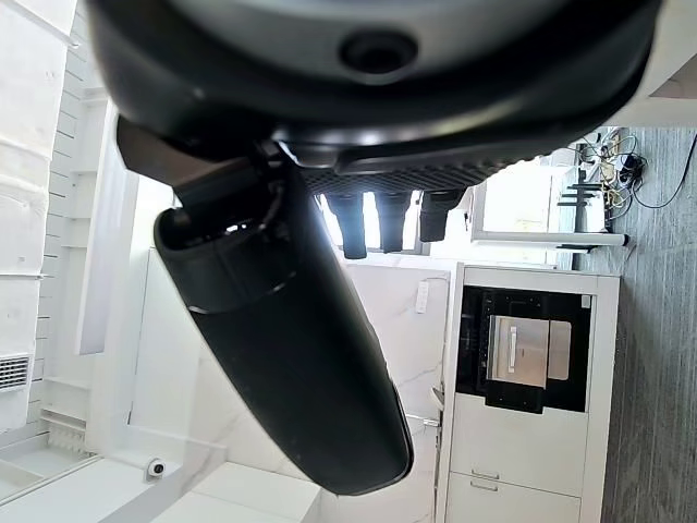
what depth is point (307, 248) at
roughly 66mm
How far from the camera would you say point (615, 474) is?
roughly 1418mm
Point (307, 248) from point (615, 474), distance?
roughly 2001mm
camera to point (396, 166) distance pls
roughly 64mm
Camera-to-point (429, 156) range?
roughly 60mm
At what distance from the camera does point (239, 324) appear?
roughly 66mm
